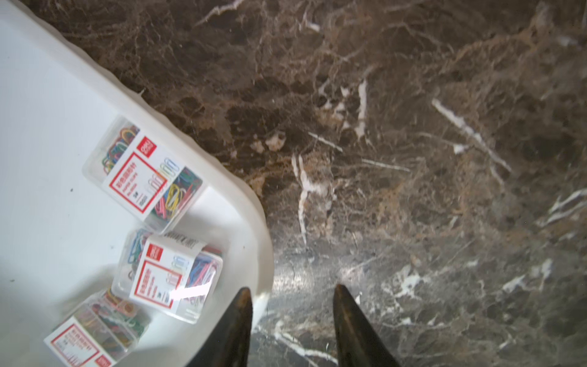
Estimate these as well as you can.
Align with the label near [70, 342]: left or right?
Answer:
Left.
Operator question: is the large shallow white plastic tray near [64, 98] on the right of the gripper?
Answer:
No.
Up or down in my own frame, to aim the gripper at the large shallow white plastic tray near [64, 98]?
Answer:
Up.
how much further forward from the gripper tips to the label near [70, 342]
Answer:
2.6 centimeters.
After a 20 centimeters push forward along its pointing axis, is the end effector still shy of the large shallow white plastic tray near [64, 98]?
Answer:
No.
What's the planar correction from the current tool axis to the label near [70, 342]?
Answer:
Left: 17.2 centimeters and down: 8.6 centimeters.
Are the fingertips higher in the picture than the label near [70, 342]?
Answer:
Yes.
